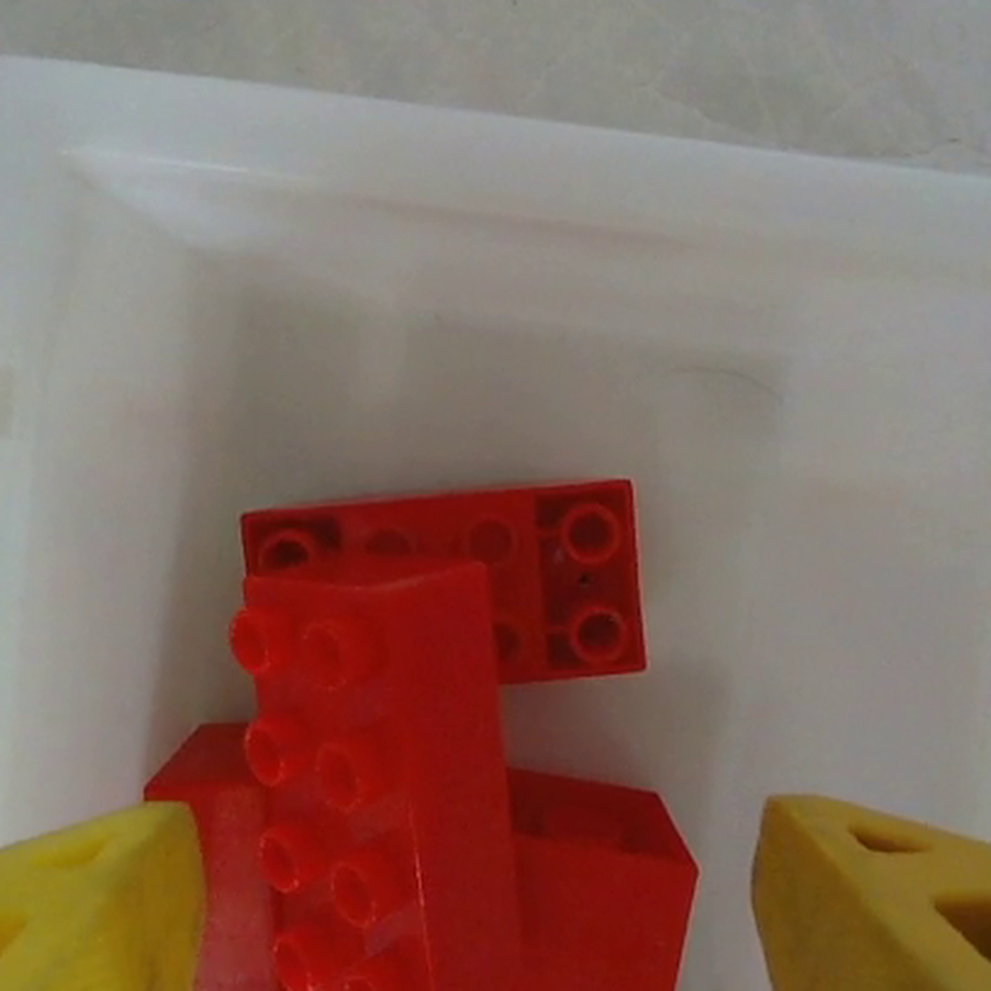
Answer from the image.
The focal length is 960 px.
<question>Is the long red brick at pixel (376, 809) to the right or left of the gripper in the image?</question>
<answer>Left.</answer>
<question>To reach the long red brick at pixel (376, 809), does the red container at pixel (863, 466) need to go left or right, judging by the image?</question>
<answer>Left.</answer>
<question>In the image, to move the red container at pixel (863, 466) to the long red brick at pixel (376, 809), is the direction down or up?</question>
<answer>Down.</answer>
